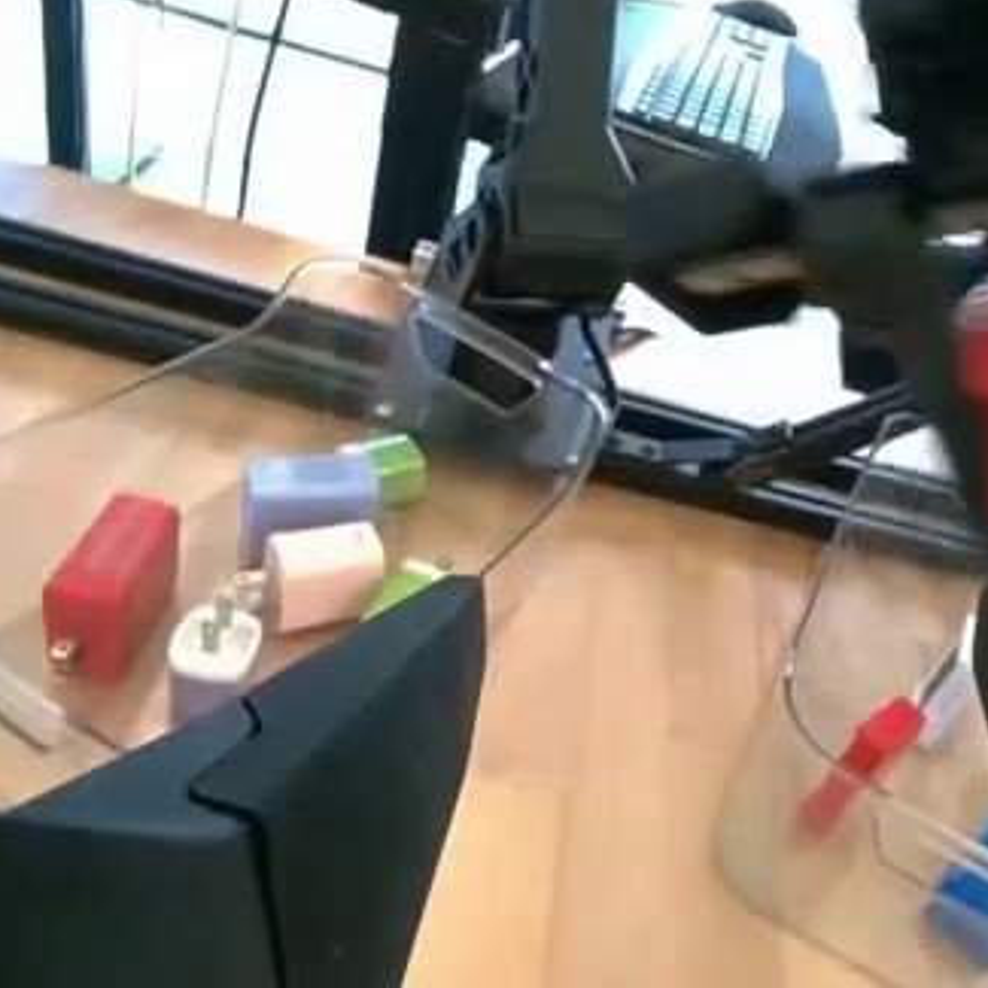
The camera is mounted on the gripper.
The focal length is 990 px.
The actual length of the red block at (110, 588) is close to 7.2 centimeters.
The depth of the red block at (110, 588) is 36.1 centimeters.
